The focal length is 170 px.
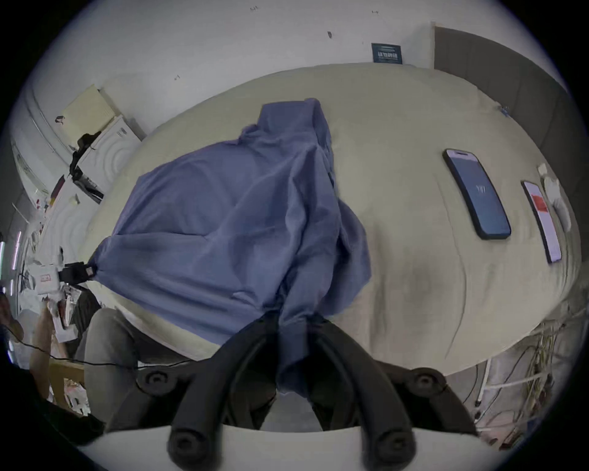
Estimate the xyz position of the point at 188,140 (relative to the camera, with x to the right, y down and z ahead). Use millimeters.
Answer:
(-317, -284, 407)

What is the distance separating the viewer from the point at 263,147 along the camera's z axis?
0.860 feet

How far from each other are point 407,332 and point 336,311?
0.227ft

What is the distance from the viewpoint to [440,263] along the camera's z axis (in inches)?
5.16

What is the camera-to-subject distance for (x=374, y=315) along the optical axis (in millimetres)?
131

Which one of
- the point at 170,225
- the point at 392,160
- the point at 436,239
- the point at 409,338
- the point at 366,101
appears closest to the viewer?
the point at 409,338

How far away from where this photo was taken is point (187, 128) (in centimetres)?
49.5

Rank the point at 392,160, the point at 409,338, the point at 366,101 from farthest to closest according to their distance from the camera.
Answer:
the point at 366,101
the point at 392,160
the point at 409,338

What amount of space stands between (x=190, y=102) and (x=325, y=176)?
1.330 m

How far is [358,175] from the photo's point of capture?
0.650 feet

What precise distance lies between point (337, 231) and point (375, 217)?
0.046m

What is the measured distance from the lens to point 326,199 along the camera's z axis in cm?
18.3

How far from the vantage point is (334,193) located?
0.189 metres

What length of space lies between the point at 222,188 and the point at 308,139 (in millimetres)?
153

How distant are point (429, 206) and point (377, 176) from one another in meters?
0.072

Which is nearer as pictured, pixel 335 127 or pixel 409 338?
pixel 409 338

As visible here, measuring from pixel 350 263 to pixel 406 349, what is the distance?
0.097m

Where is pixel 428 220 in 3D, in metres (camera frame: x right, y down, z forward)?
(0.145, -0.017, 0.153)

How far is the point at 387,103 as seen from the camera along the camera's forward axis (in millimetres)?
267

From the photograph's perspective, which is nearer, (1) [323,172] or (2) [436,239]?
(2) [436,239]

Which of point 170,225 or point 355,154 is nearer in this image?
point 355,154

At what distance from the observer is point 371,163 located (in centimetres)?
20.2

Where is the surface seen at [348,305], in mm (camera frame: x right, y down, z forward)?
(49, 64, 147)
